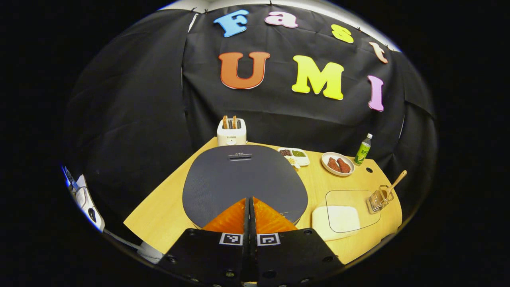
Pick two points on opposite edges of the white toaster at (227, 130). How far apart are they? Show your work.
Actual size ~ 11.9 cm
Edges: (217, 131), (246, 129)
Size in the image = sqrt((246 - 217)**2 + (131 - 129)**2) = 29 px
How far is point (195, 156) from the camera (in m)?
0.586
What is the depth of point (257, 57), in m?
0.589
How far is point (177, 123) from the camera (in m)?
0.741
